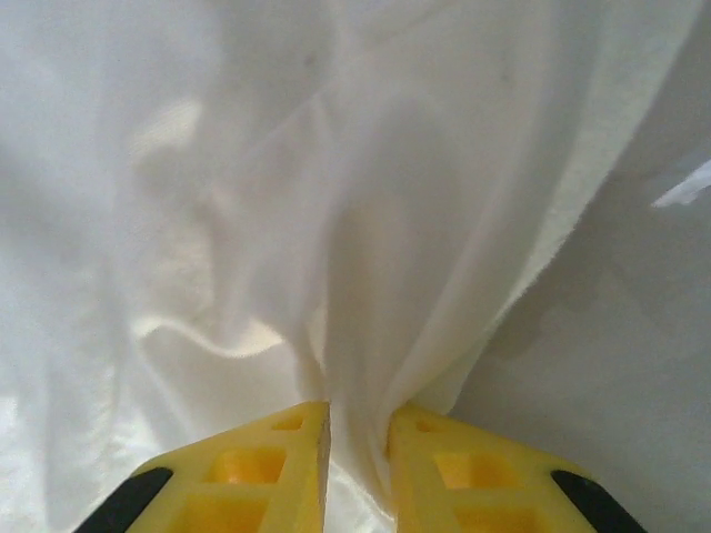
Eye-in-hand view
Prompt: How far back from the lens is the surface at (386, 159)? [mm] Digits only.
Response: 81

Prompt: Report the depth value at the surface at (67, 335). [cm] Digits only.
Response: 13.5

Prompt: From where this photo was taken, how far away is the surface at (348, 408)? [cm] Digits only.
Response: 10.2

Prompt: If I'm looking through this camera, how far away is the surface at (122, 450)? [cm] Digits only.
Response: 15.4

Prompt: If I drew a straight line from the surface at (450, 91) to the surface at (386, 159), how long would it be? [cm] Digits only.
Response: 1.6

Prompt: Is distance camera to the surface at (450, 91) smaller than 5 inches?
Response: yes

